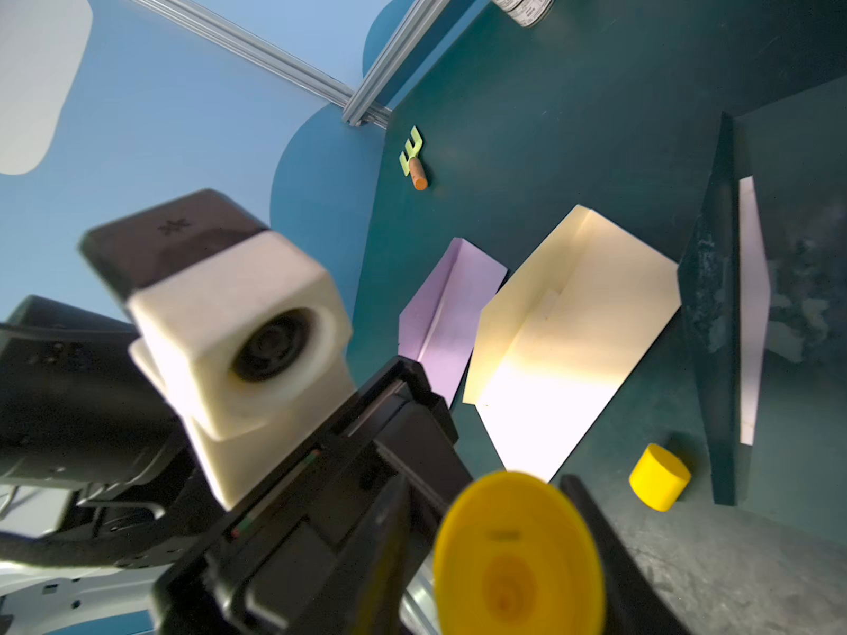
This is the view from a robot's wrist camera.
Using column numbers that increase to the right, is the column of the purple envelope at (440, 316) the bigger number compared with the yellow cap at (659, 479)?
No.
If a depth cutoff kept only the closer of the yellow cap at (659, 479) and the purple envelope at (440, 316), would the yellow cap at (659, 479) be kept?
Yes.
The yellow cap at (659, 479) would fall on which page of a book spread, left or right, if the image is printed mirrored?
Left.
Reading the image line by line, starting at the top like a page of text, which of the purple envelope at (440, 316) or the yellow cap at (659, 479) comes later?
The yellow cap.
